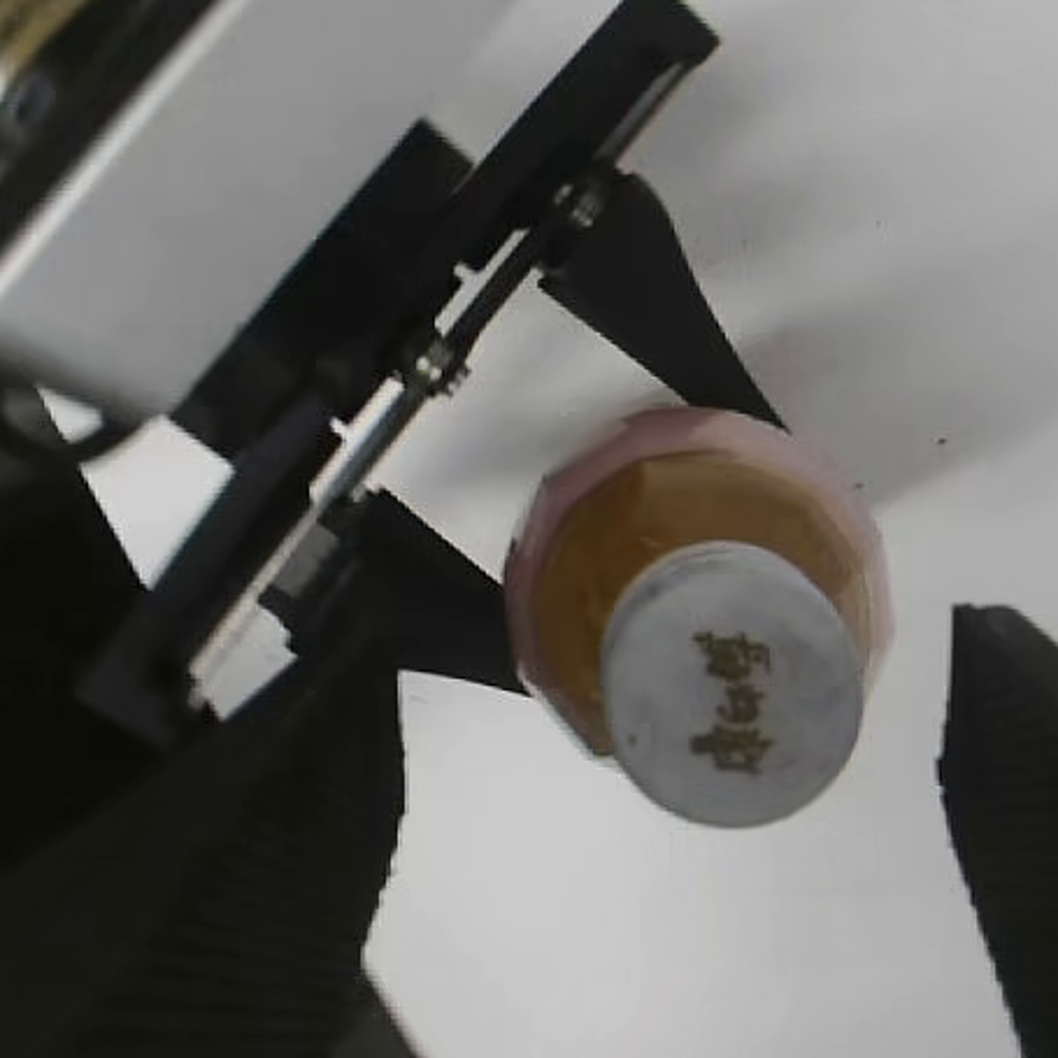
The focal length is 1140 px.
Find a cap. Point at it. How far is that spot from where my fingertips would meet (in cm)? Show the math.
Where the fingertips would meet: pixel (682, 696), depth ~ 12.1 cm
Cap: pixel (731, 668), depth ~ 13.0 cm
Forward = object depth - fingertip depth = 13.0 - 12.1 = 0.9 cm
Right of the fingertips ~ 0.5 cm
Down from the fingertips ~ -0.1 cm
Total distance = sqrt(forward**2 + right**2 + down**2) = sqrt(0.9**2 + 0.5**2 + (-0.1)**2) = 1.0 cm
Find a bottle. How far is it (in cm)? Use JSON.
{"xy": [696, 582], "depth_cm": 13.2}
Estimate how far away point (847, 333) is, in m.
0.34
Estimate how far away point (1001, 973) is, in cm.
10.6
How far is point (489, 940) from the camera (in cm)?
35.3
